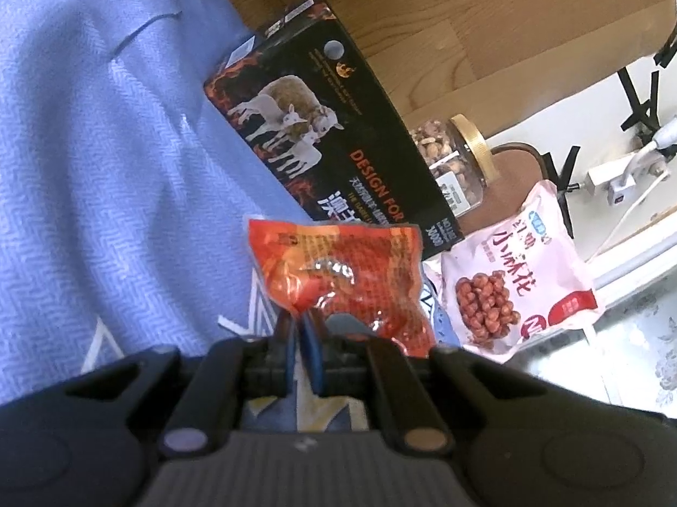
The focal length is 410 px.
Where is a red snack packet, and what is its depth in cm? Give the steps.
Pixel: (357, 269)
Endpoints: (266, 285), (420, 291)
Apparent size = sqrt((420 - 266)^2 + (291 - 285)^2) = 154 px
Physical size: about 6.9 cm
Distance = focal length * physical size / apparent size = 410 * 6.9 / 154 = 18.4 cm
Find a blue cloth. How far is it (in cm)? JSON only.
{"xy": [57, 192], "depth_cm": 9.7}
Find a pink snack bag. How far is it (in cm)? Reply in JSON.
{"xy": [514, 281], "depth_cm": 50.2}
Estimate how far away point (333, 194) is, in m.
0.26
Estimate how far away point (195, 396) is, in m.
0.07
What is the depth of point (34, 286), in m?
0.08
